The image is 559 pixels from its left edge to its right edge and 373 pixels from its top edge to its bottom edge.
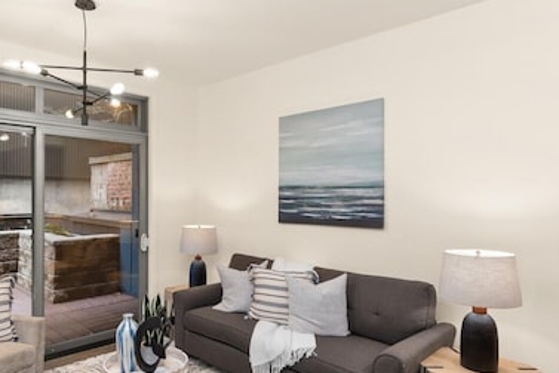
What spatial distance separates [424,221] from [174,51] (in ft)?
8.24

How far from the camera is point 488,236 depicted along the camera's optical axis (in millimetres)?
2925

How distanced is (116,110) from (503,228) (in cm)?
355

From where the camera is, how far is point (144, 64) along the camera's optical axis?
3949 millimetres

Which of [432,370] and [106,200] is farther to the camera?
[106,200]

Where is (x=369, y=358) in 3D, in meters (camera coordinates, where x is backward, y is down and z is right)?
(-2.60, 1.05, 0.53)

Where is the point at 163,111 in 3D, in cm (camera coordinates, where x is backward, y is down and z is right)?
(-448, -82, -129)

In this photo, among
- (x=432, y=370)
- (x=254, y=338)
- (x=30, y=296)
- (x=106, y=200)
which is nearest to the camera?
(x=432, y=370)

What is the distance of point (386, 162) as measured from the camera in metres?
3.40

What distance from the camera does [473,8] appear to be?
3.02 meters

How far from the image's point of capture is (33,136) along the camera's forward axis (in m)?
3.52

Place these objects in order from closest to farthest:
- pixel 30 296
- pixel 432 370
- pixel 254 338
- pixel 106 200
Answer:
1. pixel 432 370
2. pixel 254 338
3. pixel 30 296
4. pixel 106 200

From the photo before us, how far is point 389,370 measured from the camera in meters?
2.31

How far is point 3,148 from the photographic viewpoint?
134 inches

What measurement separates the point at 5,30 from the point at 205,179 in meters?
2.43

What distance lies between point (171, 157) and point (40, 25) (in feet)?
6.23

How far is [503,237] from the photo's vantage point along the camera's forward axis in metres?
2.87

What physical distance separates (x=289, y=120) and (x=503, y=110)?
1.72 m

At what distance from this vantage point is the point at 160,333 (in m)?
2.21

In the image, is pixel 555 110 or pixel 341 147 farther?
pixel 341 147

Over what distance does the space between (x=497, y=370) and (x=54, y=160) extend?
3.72 metres

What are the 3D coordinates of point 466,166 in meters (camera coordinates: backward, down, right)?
(-3.04, -0.13, 1.25)

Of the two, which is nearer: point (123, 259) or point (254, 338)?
point (254, 338)
